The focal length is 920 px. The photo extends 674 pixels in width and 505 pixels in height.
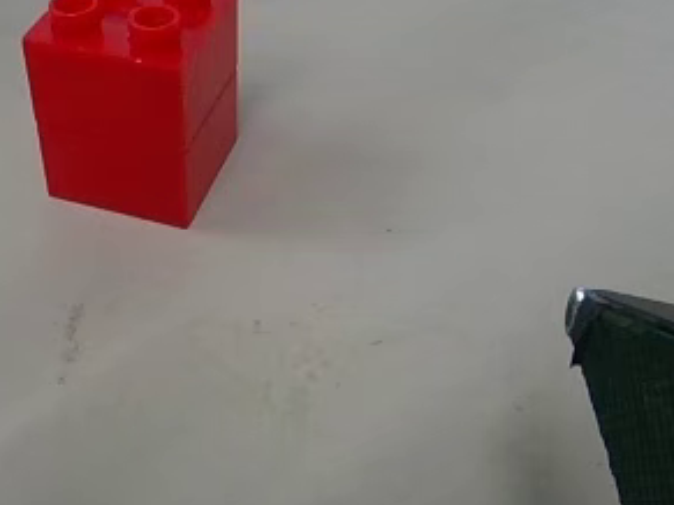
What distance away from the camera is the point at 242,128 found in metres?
0.19

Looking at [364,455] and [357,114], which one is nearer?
[364,455]

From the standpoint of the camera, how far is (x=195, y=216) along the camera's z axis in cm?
17.2

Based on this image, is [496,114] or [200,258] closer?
[200,258]

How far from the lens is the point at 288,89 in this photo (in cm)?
20.1

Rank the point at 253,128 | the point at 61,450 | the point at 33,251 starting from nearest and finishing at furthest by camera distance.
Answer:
the point at 61,450
the point at 33,251
the point at 253,128

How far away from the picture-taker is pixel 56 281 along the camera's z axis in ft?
0.52

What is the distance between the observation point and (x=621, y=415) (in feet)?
0.32

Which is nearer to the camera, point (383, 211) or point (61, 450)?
point (61, 450)

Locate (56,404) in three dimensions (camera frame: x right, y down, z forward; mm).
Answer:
(-43, 24, 139)

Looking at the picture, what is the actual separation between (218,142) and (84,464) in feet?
0.23

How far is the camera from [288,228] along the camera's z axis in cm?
17.1

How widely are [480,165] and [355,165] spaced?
0.078ft

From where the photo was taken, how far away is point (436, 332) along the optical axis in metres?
0.15

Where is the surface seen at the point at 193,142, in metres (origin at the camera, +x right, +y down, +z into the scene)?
(-0.025, -0.019, 0.161)

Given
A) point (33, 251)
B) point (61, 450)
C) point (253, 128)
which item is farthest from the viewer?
point (253, 128)

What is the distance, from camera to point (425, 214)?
17.5 centimetres

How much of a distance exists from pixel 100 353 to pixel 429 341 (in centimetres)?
5.3

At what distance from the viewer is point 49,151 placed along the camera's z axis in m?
0.17

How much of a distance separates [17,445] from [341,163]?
0.09 m

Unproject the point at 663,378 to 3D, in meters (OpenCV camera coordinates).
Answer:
(0.029, 0.011, 0.091)

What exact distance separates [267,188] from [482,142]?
0.145 feet
